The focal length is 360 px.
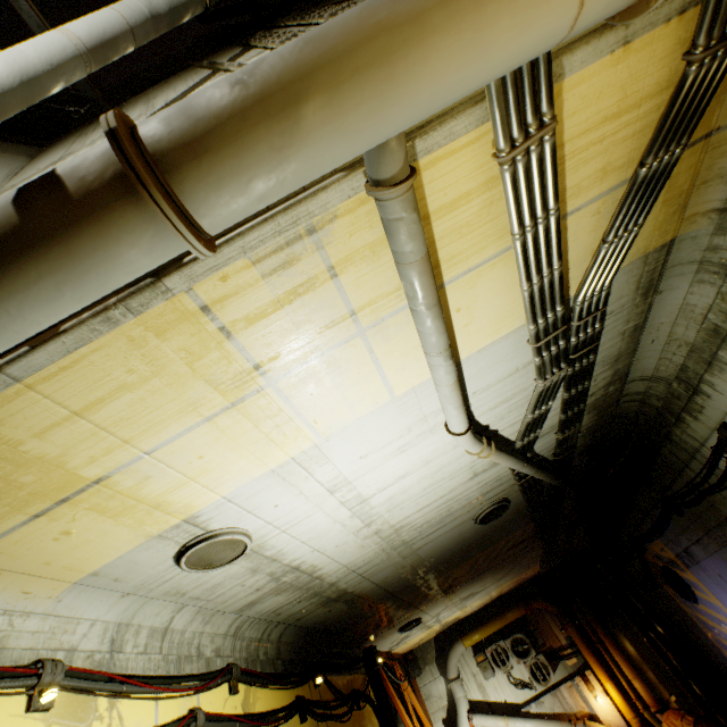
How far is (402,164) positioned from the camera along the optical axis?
2.06 meters

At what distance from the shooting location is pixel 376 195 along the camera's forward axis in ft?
7.03

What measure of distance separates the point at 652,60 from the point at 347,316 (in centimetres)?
279

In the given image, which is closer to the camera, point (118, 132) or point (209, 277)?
point (118, 132)

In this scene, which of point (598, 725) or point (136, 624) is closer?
point (136, 624)

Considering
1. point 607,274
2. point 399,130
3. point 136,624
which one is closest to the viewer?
point 399,130

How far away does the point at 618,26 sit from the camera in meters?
2.30

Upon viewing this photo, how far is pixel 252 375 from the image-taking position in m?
2.94

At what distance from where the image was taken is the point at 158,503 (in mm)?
3475

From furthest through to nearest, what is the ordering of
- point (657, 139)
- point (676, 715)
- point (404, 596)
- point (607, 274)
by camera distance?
point (676, 715), point (404, 596), point (607, 274), point (657, 139)

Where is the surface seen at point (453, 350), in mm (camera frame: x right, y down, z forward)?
(923, -134, 3717)

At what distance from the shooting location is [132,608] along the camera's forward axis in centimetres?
440

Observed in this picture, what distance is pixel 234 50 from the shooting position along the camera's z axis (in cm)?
894

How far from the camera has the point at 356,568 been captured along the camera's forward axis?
6.62 m

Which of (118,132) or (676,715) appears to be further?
(676,715)

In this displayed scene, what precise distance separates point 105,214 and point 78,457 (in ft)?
7.27

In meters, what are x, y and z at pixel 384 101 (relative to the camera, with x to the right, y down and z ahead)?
(0.09, -1.12, 1.56)

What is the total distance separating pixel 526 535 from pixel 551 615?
7324mm

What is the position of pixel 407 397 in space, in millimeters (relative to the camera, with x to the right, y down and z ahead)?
(471, 361, 3916)

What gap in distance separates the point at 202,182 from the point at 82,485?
2.83 meters

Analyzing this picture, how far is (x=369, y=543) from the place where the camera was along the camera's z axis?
6113mm

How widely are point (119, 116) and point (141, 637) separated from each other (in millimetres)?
5672

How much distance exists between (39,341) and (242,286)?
4.04ft
